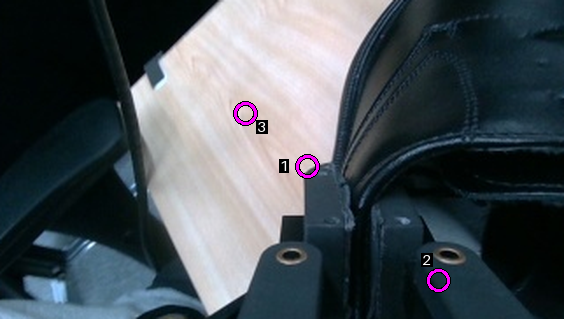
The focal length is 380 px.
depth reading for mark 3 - 39.0 cm
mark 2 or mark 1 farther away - mark 1
